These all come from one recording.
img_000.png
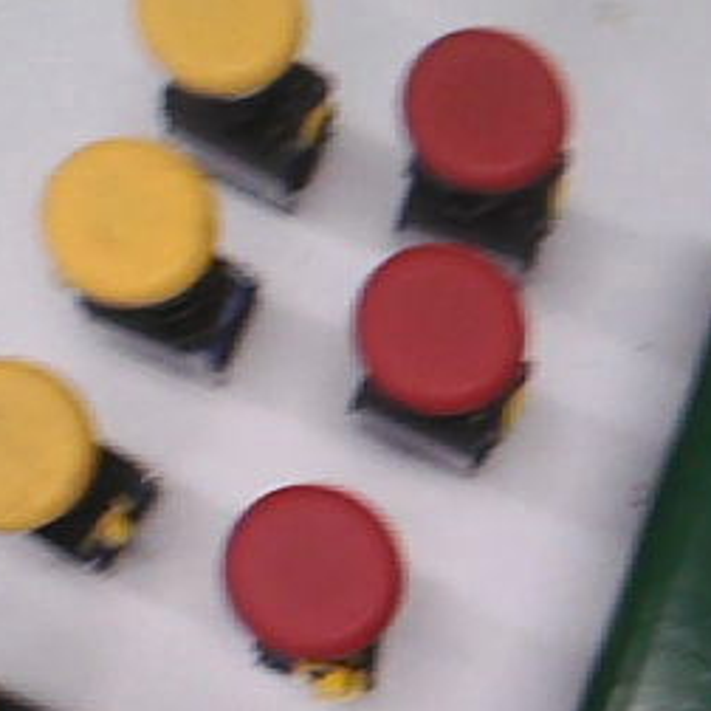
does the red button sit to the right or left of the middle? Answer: right
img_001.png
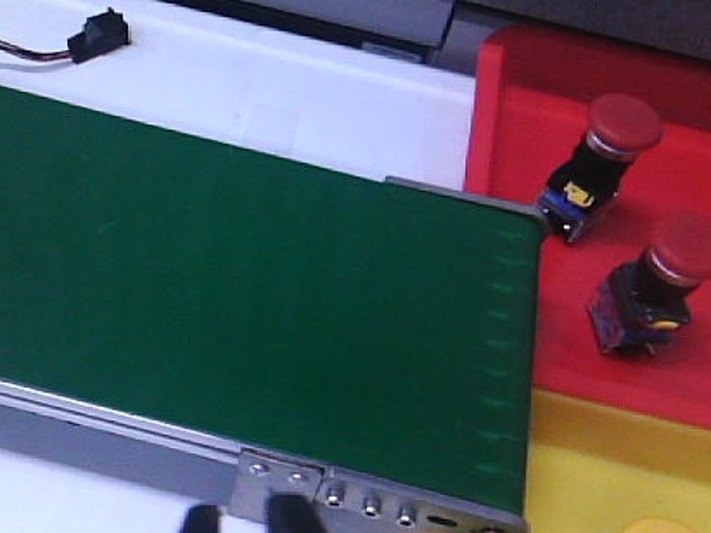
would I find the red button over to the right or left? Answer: right
